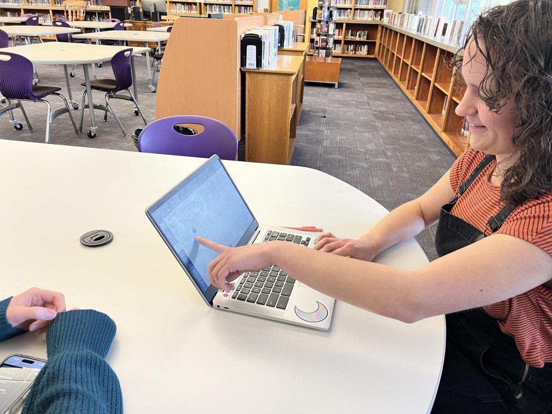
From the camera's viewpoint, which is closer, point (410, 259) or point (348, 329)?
point (348, 329)

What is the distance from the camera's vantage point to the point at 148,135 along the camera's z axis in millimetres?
1622

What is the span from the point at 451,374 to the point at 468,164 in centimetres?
49

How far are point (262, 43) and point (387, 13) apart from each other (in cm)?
771

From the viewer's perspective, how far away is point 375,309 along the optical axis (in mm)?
622

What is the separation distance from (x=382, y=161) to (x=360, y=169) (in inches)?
12.8

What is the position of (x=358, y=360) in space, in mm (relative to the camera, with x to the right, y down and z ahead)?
(135, 252, 614)

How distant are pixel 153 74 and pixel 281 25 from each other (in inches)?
105

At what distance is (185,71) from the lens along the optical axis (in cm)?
264

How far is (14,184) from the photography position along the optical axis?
3.78 ft

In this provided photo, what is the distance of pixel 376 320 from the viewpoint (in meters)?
0.70

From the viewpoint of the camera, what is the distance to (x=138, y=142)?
5.30ft

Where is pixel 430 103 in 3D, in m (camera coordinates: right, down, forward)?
(1.97, -1.31, 4.75)

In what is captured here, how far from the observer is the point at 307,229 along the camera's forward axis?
3.14 feet

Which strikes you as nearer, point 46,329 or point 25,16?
point 46,329

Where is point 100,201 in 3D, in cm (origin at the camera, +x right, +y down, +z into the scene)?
(-50, -2, 107)

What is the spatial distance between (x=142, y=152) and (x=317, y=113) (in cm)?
375

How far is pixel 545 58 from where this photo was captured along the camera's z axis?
0.55m

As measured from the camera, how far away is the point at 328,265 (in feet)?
2.12

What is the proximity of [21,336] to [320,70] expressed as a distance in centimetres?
636

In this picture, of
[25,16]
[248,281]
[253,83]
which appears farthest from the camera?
[25,16]

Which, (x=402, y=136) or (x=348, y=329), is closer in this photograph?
(x=348, y=329)

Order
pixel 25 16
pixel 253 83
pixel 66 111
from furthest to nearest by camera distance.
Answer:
pixel 25 16 > pixel 66 111 > pixel 253 83
